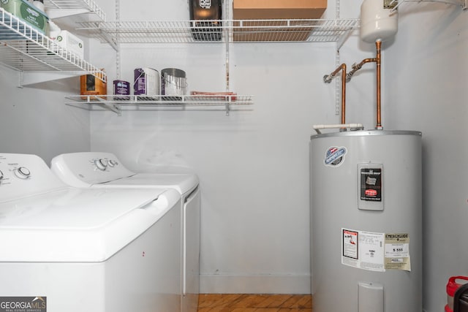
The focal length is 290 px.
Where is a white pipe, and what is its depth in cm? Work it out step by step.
Pixel: (338, 126)
Endpoints: (313, 127), (363, 126)
Apparent span = sqrt((363 - 313)^2 + (127 - 126)^2) = 50 px
Actual span ≈ 23.2 cm
Depth = focal length * actual span / apparent span = 290 * 23.2 / 50 = 134.6 cm
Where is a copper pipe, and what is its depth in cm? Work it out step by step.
Pixel: (379, 81)
Endpoints: (378, 40), (379, 128)
Apparent span = sqrt((379 - 378)^2 + (128 - 40)^2) = 88 px
Actual span ≈ 44.4 cm
Depth = focal length * actual span / apparent span = 290 * 44.4 / 88 = 146.3 cm
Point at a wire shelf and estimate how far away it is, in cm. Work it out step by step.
Pixel: (221, 30)
Endpoints: (82, 30), (357, 25)
Apparent span = sqrt((357 - 82)^2 + (30 - 25)^2) = 275 px
Actual span ≈ 152.5 cm
Depth = focal length * actual span / apparent span = 290 * 152.5 / 275 = 160.8 cm
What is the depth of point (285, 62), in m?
1.672
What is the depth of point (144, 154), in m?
1.694
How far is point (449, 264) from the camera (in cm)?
120.0
